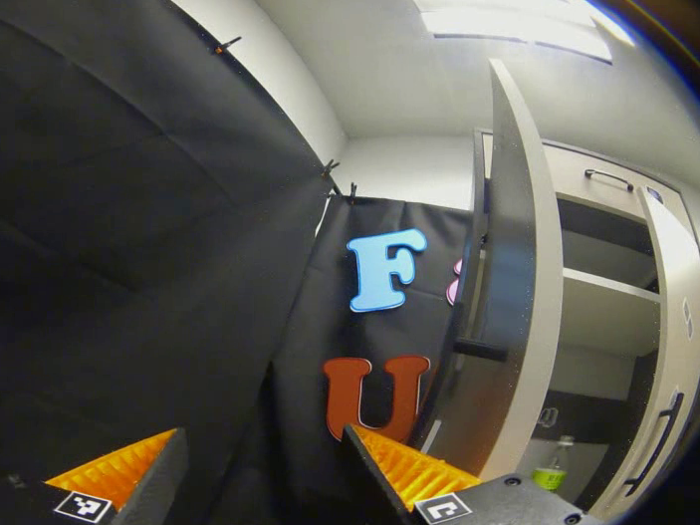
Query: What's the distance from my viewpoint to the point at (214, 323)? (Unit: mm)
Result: approximately 785 mm
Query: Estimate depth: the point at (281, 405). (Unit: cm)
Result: approximately 95 cm
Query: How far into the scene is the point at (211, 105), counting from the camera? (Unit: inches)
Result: approximately 26 in
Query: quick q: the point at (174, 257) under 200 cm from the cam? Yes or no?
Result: yes
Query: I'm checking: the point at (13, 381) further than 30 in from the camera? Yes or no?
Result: no
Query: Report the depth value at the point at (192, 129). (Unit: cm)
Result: approximately 63 cm
